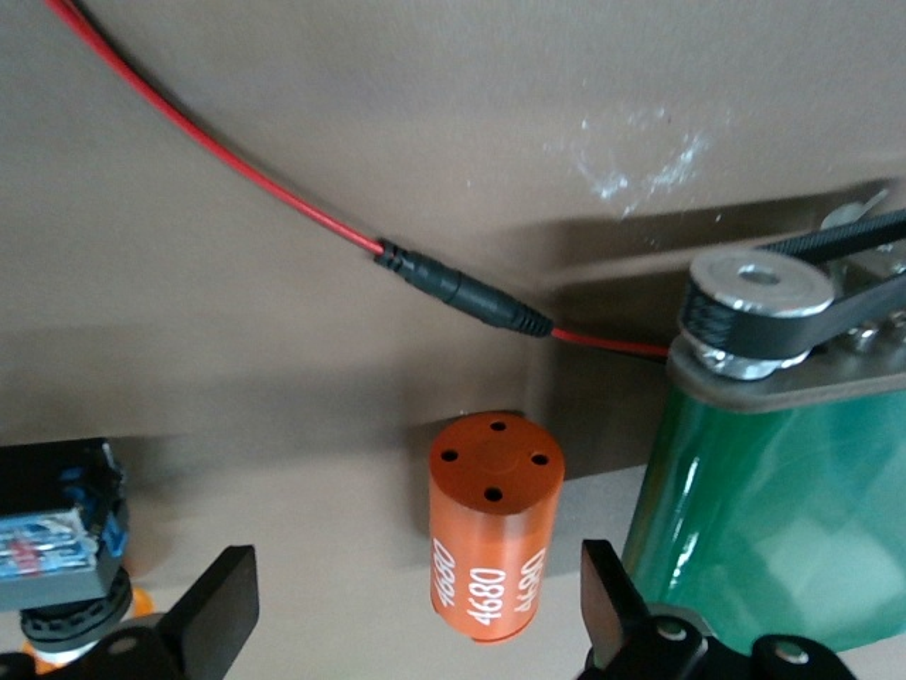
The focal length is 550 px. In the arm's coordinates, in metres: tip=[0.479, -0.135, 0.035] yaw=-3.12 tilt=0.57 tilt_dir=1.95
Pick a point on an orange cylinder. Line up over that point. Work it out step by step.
Orange cylinder: at (496, 461)
Where the gripper would land: (401, 449)
Gap right in the picture ≈ 0.028 m
Gap up in the picture ≈ 0.011 m, after correcting for the viewing angle (in raw pixels, the point is below the landing spot)
Picture right, in the arm's axes = (cos(yaw), sin(yaw)) = (cos(-3.12), sin(-3.12)) = (-1.000, -0.022)
Picture up, in the arm's axes = (-sin(yaw), cos(yaw)) = (0.022, -1.000)
Move = gap right · picture right + gap up · picture up = 0.028 · (-1.000, -0.022) + 0.011 · (0.022, -1.000) = (-0.028, -0.012) m
Goal = tip + move = (0.479, -0.135) + (-0.028, -0.012) = (0.451, -0.147) m
Distance to move = √((-0.028)² + (-0.012)²) = 0.030 m
Lined up before moving (within 0.02 m)? 0.030 ≥ 0.02, so no
